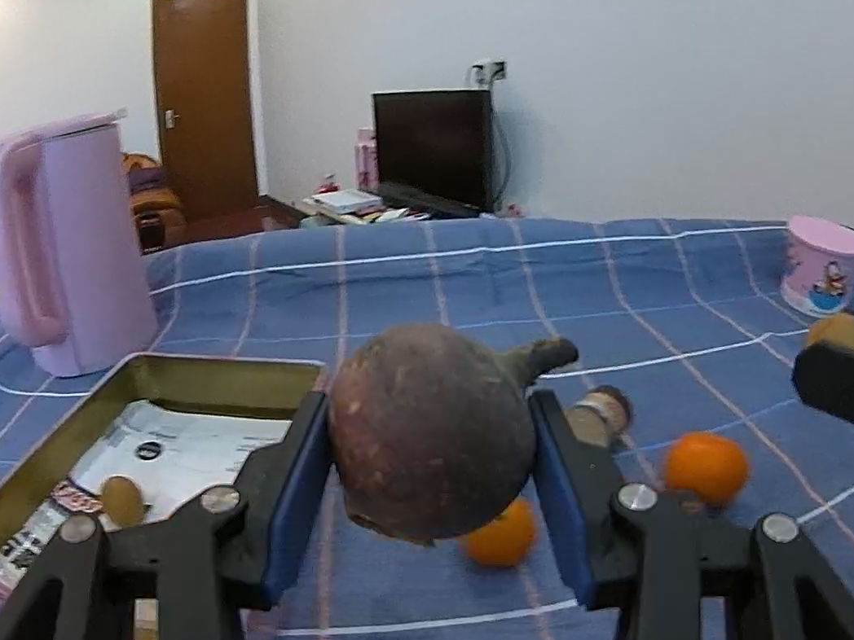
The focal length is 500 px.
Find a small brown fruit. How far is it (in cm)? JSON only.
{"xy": [598, 413], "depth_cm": 26.1}
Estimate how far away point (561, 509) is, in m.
0.081
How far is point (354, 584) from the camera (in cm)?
19.1
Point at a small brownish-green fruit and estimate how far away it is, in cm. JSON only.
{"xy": [123, 500], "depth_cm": 20.2}
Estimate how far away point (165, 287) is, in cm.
47.4
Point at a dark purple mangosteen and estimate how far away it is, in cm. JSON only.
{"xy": [435, 433], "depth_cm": 8.8}
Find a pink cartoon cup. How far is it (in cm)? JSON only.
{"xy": [822, 266], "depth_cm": 39.1}
